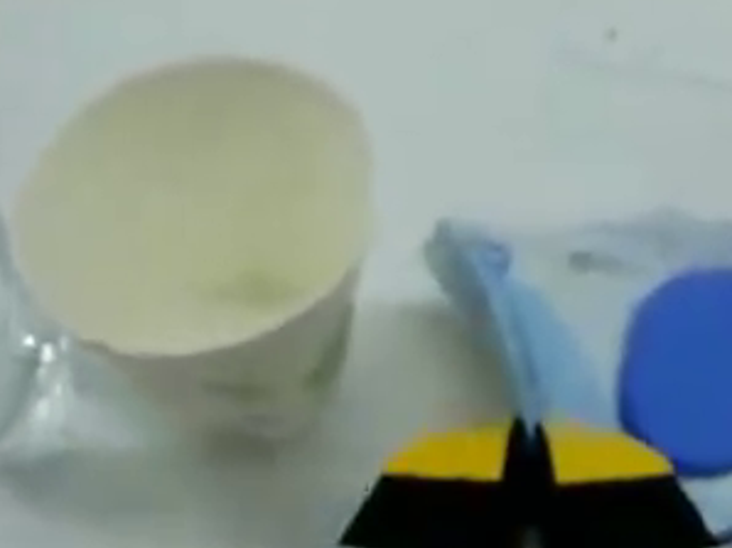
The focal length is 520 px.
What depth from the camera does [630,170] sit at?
21.5 cm

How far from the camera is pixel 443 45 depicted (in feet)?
0.871

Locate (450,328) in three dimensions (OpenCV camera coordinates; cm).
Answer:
(2.7, 1.8, 16.9)

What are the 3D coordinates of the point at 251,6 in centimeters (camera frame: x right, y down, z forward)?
(-7.9, -15.5, 28.4)

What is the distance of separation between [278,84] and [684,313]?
0.455 ft

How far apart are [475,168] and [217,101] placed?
4.94 inches

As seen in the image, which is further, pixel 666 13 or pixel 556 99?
pixel 666 13

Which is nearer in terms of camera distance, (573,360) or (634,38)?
(573,360)

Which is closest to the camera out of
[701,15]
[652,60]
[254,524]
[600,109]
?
[254,524]

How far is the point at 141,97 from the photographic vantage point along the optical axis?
0.359 ft

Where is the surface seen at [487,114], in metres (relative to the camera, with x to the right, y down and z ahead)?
(0.056, -0.075, 0.233)

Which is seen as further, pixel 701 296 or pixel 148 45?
pixel 148 45

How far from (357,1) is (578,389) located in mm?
262

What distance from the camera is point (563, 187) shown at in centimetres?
20.7

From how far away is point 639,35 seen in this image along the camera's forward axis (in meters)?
0.296

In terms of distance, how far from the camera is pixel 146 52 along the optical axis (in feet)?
0.830

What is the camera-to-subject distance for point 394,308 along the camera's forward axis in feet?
0.568

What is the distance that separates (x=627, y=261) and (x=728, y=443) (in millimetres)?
70

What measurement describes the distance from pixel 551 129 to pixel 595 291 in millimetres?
109

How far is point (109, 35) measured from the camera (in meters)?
0.264

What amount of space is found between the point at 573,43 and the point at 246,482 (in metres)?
0.293

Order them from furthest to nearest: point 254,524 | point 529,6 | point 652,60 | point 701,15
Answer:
point 701,15
point 529,6
point 652,60
point 254,524

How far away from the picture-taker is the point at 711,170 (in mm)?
219
